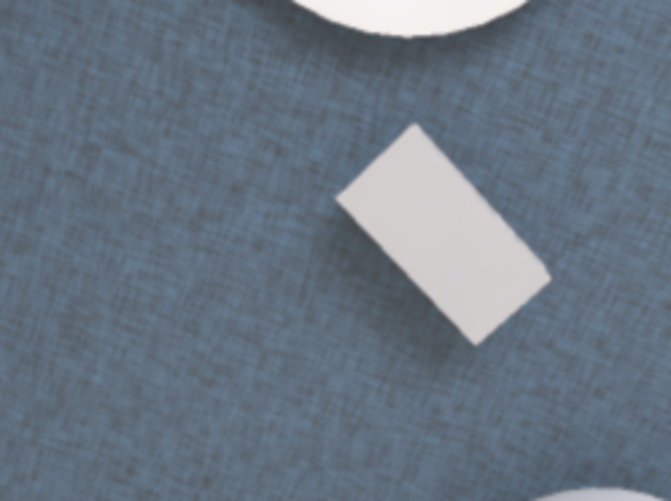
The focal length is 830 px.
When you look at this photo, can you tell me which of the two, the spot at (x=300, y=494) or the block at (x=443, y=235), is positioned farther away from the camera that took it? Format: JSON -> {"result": "spot at (x=300, y=494)"}
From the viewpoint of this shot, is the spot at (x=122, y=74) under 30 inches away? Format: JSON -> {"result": true}
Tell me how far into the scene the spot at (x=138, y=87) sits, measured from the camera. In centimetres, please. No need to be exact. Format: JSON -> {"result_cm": 37}
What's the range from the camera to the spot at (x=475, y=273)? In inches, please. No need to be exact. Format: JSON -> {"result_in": 13}
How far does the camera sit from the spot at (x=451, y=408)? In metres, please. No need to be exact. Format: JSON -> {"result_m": 0.38}
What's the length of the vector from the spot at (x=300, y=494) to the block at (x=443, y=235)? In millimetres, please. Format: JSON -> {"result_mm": 152}
